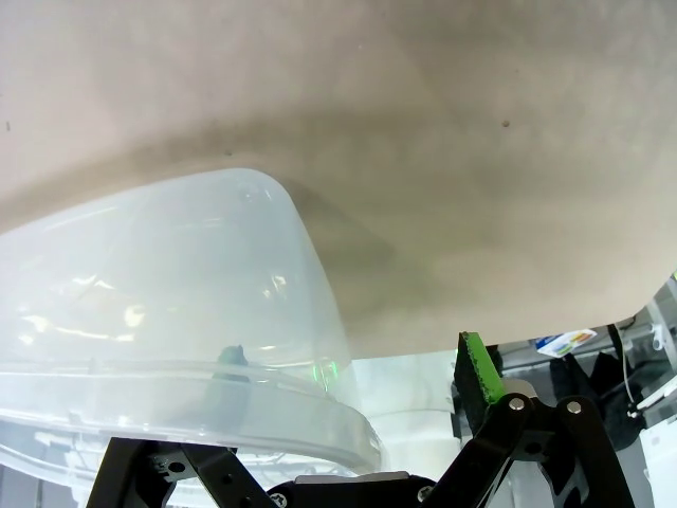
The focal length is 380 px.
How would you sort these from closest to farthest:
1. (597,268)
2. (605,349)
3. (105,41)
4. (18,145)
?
(105,41)
(18,145)
(597,268)
(605,349)

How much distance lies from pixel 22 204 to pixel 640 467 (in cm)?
266.7

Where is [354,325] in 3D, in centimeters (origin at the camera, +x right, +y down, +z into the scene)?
(0.9, 3.6, 21.5)

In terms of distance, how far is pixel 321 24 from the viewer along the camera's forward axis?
9.2 cm

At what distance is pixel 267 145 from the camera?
0.403 feet

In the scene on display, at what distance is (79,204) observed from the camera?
134 mm

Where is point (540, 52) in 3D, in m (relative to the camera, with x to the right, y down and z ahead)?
(0.064, -0.067, 0.097)

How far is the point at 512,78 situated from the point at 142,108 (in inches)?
4.73

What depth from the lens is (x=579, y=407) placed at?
8.4cm

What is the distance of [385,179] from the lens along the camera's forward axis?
0.14 metres

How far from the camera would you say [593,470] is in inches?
2.53

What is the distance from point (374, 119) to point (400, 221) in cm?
4.9

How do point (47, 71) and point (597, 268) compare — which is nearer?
point (47, 71)

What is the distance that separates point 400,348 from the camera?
243 mm

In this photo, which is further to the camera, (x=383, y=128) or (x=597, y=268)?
(x=597, y=268)

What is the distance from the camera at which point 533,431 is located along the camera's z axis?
0.275 ft

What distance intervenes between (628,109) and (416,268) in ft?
0.39
